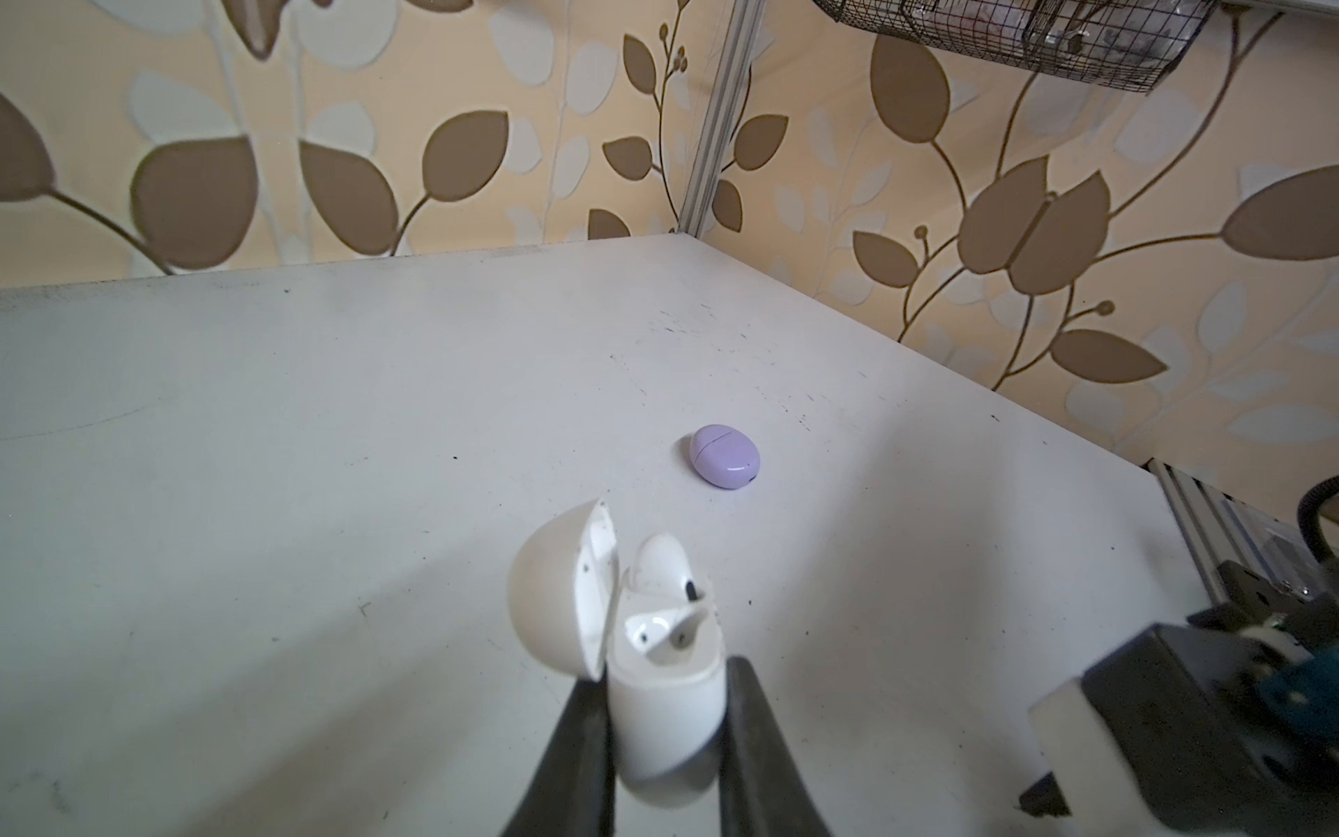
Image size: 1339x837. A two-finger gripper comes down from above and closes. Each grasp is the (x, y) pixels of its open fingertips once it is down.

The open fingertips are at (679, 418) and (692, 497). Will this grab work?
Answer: No

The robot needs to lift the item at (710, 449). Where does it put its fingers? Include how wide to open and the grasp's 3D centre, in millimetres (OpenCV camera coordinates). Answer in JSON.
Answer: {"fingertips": [[674, 444], [767, 487]], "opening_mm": 70, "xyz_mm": [35, 32, 324]}

